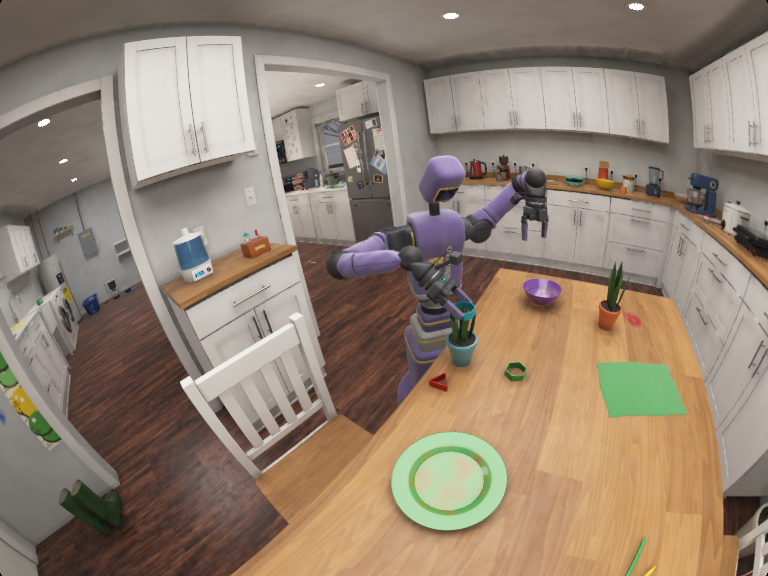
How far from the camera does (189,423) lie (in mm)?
1481

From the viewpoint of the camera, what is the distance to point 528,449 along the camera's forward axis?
47.8 cm

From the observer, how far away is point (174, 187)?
47.19 inches

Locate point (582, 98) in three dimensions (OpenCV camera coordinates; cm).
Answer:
(196.2, -187.3, 193.2)

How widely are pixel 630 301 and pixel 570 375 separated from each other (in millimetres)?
555

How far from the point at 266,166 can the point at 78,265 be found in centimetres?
579.6

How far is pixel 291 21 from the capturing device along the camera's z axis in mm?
1298

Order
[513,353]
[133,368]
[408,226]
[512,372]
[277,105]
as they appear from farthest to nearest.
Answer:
[277,105] > [133,368] > [408,226] > [513,353] > [512,372]

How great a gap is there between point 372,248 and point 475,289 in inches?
78.40

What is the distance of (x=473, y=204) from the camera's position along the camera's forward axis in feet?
9.99

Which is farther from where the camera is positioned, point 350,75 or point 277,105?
point 277,105

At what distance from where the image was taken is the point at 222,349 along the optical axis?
1192 mm

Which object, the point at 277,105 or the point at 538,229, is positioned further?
the point at 277,105

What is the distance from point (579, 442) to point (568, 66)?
3519 millimetres

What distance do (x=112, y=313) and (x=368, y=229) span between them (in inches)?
184.25

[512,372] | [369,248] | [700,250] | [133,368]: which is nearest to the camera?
[512,372]

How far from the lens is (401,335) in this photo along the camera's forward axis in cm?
216.6

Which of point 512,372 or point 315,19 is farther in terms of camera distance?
point 315,19

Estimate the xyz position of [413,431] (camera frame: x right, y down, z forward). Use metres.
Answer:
(0.065, 0.316, 0.579)

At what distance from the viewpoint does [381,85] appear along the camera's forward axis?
2.43 meters

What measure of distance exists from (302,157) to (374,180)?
1905 mm

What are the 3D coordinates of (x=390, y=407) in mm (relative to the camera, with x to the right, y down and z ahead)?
(37, 682, 1549)

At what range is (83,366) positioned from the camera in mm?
2064
